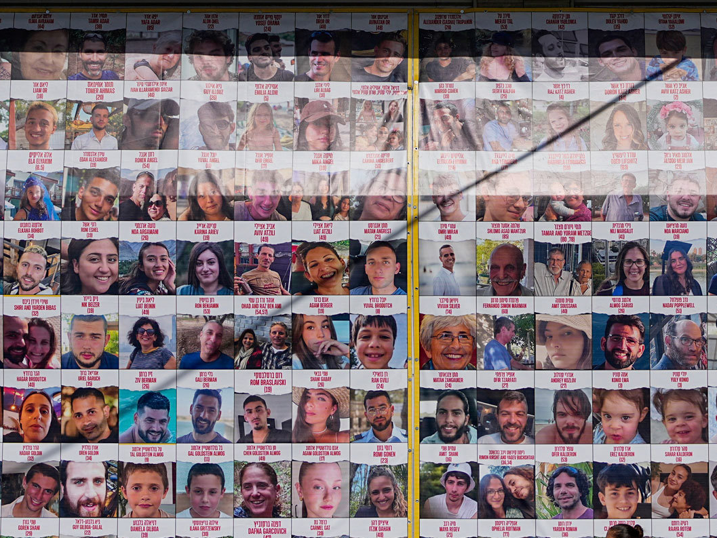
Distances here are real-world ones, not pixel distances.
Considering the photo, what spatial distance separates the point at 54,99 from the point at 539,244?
12.4 feet

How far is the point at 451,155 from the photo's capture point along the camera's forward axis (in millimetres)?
7383

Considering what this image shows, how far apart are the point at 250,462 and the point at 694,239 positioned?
363 cm

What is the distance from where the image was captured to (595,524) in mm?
6975

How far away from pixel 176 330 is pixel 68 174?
141 cm

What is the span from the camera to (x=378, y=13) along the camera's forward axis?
300 inches

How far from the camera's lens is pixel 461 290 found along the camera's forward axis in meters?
7.23

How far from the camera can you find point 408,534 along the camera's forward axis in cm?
706

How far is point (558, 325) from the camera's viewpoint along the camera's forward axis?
715 cm

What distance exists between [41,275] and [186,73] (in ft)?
6.03

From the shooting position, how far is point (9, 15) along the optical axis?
7.78 meters

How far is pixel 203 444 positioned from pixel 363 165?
92.7 inches

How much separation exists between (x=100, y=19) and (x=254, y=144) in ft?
5.04

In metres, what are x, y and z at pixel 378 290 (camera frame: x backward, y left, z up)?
(-7.27, -0.15, -0.16)

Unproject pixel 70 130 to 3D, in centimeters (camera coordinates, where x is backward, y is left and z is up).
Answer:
(-757, 213, 102)

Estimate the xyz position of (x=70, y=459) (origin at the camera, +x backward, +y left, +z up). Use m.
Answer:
(-7.25, 2.09, -1.39)

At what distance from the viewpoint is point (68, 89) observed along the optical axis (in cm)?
765

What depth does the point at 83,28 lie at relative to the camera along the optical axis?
7734 millimetres
